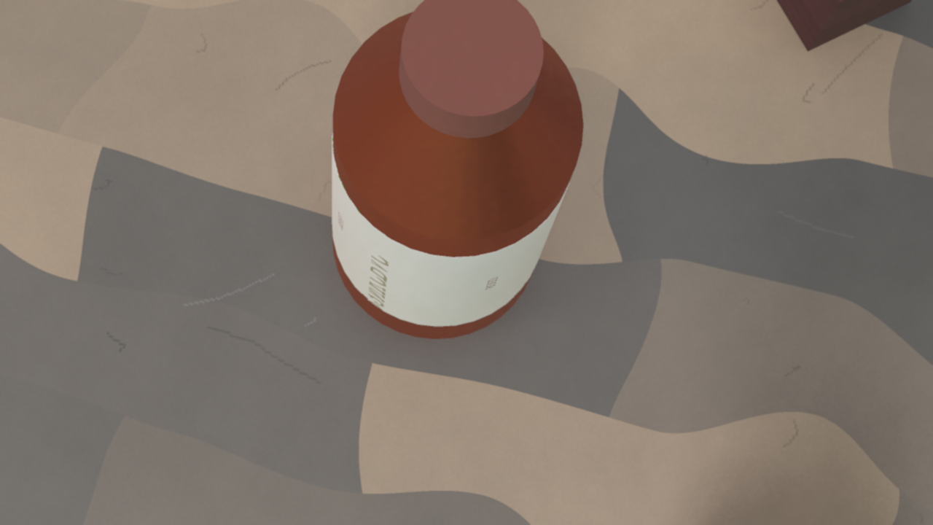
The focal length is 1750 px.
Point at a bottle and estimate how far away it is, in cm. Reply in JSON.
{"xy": [450, 164], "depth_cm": 38.4}
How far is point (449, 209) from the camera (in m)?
0.393
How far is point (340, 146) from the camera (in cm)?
40.2
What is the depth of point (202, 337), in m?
0.485
